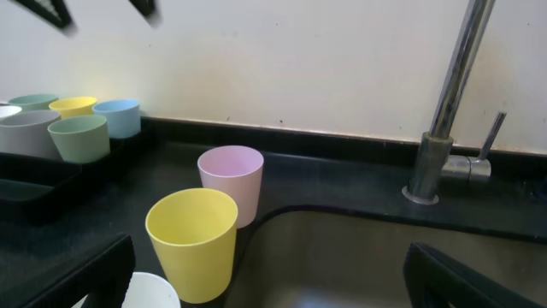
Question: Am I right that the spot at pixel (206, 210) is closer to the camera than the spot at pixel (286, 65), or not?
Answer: Yep

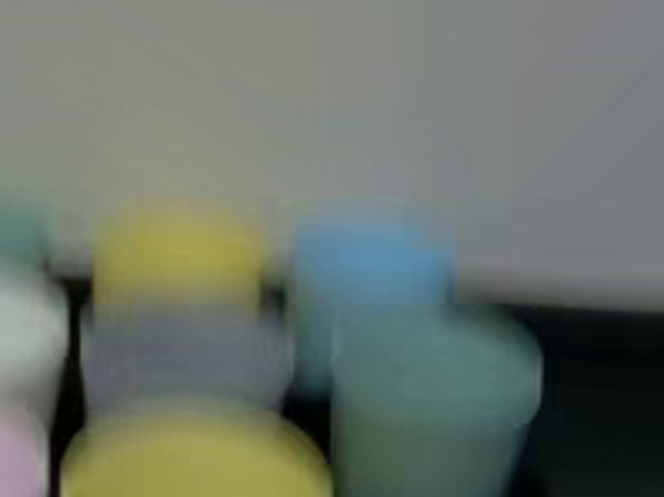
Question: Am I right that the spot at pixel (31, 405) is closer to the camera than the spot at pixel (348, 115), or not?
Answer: Yep

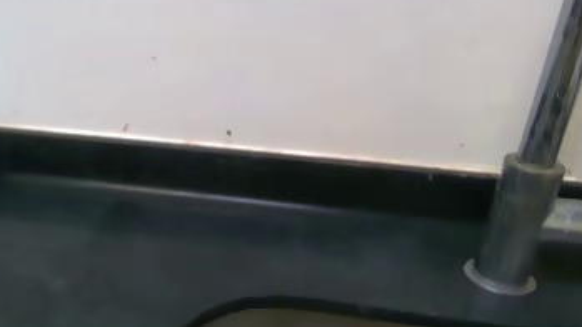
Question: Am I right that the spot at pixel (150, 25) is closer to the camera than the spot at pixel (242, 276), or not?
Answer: Nope

